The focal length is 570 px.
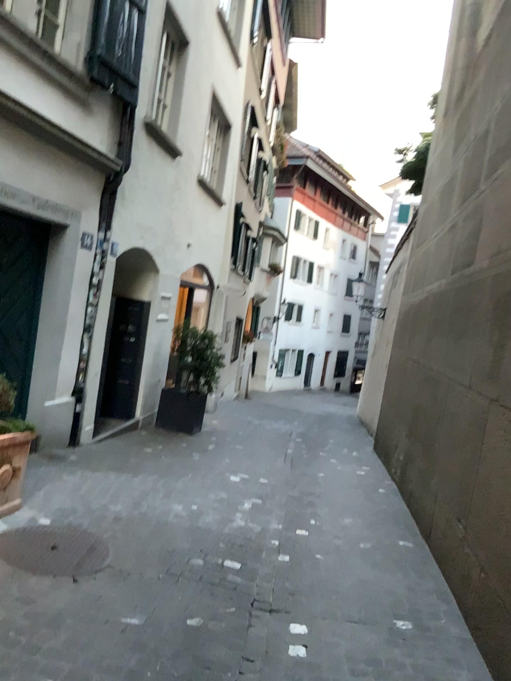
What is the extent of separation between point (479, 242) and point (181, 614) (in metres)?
3.59

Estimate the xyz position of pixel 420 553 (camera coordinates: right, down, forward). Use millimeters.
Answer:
(1260, 1673, 4336)

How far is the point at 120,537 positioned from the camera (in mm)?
3766

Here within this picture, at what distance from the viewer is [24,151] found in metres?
4.66

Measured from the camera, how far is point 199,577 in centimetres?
338

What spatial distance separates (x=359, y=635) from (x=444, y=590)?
101 centimetres

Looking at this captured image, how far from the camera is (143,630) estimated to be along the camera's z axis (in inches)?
105

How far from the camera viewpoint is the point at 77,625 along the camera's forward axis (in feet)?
8.57

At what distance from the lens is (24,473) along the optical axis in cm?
475

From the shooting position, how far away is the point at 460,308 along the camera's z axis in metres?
4.91

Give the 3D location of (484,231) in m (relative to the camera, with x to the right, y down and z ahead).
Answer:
(1.84, -0.81, 4.57)

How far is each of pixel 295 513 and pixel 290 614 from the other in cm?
187

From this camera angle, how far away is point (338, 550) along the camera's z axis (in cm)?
419

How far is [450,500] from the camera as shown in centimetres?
407

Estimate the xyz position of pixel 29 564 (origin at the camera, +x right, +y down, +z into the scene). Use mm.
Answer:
(-1239, 1271, 3141)

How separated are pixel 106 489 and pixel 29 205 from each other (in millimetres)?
2448
